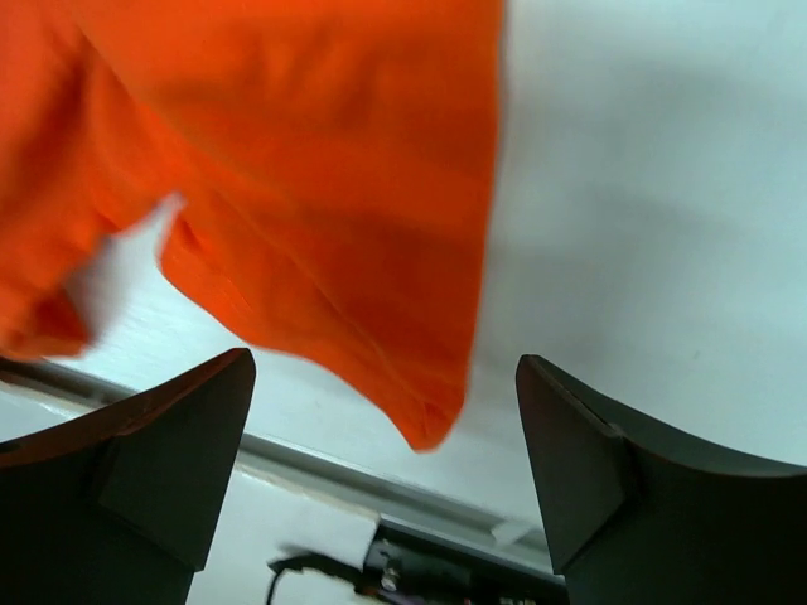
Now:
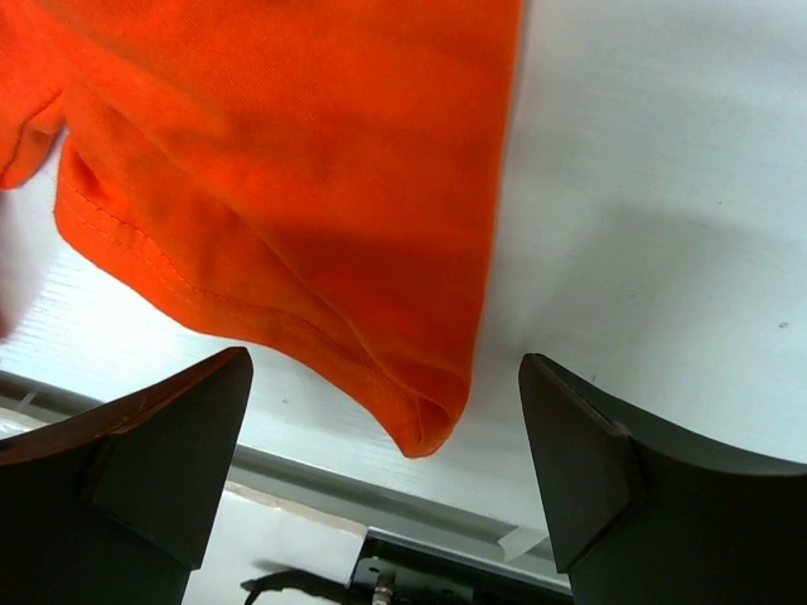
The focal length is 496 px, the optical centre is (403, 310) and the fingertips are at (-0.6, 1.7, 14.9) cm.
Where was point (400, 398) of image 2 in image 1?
[409, 403]
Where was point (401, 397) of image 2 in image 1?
[410, 402]
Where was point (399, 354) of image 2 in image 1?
[409, 366]
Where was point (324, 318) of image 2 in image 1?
[353, 337]
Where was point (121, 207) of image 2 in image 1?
[212, 258]
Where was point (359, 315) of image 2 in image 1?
[380, 336]
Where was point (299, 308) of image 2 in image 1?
[335, 329]
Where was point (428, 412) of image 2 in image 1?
[431, 415]
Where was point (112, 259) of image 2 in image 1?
[201, 294]
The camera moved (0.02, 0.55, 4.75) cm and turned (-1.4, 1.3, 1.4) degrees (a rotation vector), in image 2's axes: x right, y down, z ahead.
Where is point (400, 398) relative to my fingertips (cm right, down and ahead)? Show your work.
Match in image 1: (409, 403)
Lens distortion: small
With the camera's turn undone = (409, 403) rotated by (1.4, -1.3, -1.4) degrees = (400, 390)
Parallax in y = 390 − 398 = -8 px, too small to triangulate
Estimated depth ≈ 16.0 cm
Right of the camera = (x − centre x) × depth / focal length = (400 − 403) × 16.0 / 496 = -0.1 cm
Down from the camera = (y − centre y) × depth / focal length = (398 − 310) × 16.0 / 496 = 2.8 cm
From the fingertips = (right, down, depth) − fingertips = (-0.1, 2.8, 16.0) − (-0.6, 1.7, 14.9) = (0.5, 1.1, 1.1) cm
Would the fingertips close on that exact spot? maybe
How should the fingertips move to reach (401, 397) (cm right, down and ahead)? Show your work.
Match in image 1: (410, 402)
Lens distortion: small
With the camera's turn undone = (410, 402) rotated by (1.4, -1.3, -1.4) degrees = (401, 389)
Parallax in y = 389 − 397 = -8 px, too small to triangulate
Estimated depth ≈ 16.0 cm
Right of the camera = (x − centre x) × depth / focal length = (401 − 403) × 16.0 / 496 = -0.1 cm
Down from the camera = (y − centre y) × depth / focal length = (397 − 310) × 16.0 / 496 = 2.8 cm
From the fingertips = (right, down, depth) − fingertips = (-0.1, 2.8, 16.0) − (-0.6, 1.7, 14.9) = (0.5, 1.1, 1.1) cm
Would the fingertips close on that exact spot? maybe
